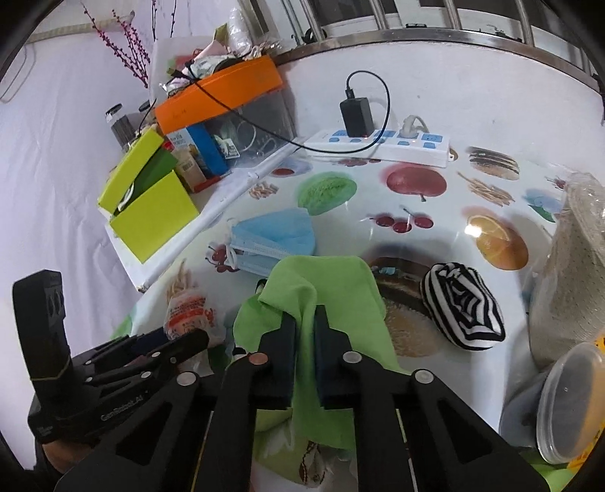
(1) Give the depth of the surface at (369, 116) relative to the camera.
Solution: approximately 33.5 cm
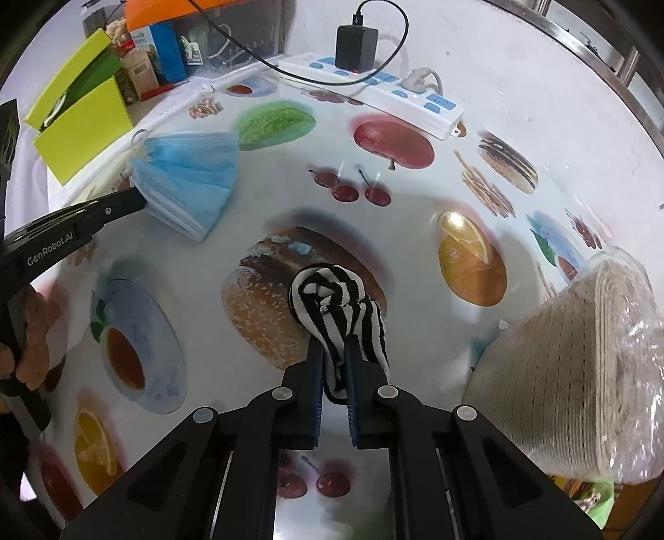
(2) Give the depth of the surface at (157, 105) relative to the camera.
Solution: approximately 26.0 cm
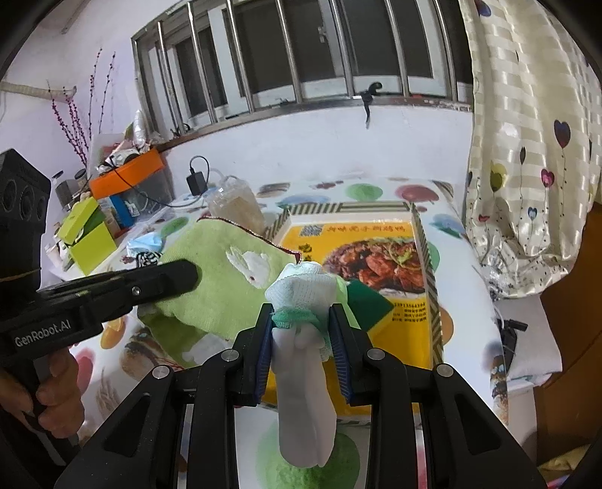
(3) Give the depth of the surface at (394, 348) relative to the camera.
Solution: approximately 19.5 cm
